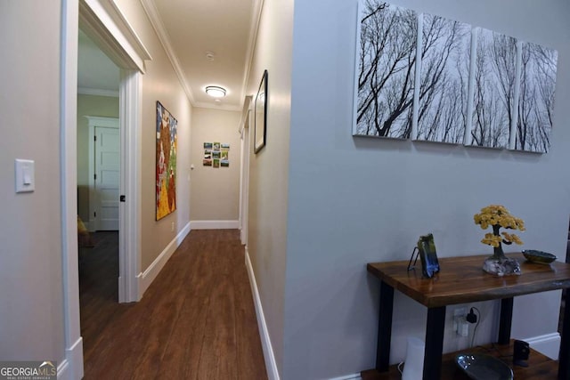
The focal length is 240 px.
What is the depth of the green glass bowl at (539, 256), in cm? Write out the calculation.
Opposite edges: (521, 253), (556, 259)
Physical size ~ 19.2 cm
Size in pixels = sqrt((556 - 521)**2 + (259 - 253)**2) = 36 px
Distance = focal length * physical size / size in pixels = 240 * 19.2 / 36 = 128.0 cm
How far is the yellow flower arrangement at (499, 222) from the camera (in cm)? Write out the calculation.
Opposite edges: (474, 222), (524, 222)
Physical size ~ 24.6 cm
Size in pixels = 524 - 474 = 50 px
Distance = focal length * physical size / size in pixels = 240 * 24.6 / 50 = 118.1 cm
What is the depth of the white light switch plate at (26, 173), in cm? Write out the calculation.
Opposite edges: (24, 159), (25, 192)
Physical size ~ 14.1 cm
Size in pixels = sqrt((25 - 24)**2 + (192 - 159)**2) = 33 px
Distance = focal length * physical size / size in pixels = 240 * 14.1 / 33 = 102.5 cm
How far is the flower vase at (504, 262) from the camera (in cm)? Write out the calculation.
Opposite edges: (482, 266), (520, 266)
Physical size ~ 18.2 cm
Size in pixels = 520 - 482 = 38 px
Distance = focal length * physical size / size in pixels = 240 * 18.2 / 38 = 114.9 cm
